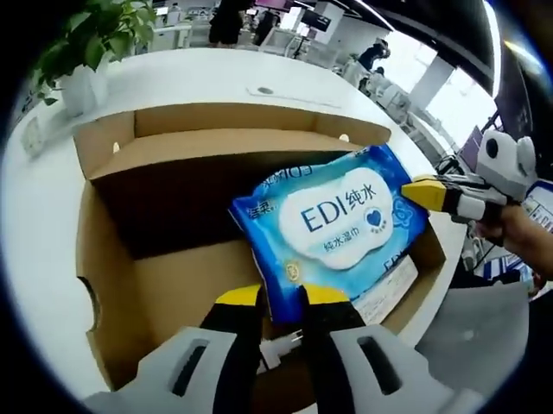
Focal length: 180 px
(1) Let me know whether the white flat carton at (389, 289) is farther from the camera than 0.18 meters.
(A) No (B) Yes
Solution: A
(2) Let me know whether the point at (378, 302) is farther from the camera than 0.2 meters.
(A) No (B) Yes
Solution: A
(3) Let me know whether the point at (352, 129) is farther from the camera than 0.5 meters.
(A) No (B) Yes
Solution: A
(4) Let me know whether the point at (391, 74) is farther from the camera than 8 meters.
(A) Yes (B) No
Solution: B
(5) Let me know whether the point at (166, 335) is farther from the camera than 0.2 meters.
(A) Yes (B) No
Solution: B
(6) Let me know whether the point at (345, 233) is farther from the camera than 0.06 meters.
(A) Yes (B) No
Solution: A
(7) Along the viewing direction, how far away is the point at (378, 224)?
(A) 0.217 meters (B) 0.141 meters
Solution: B
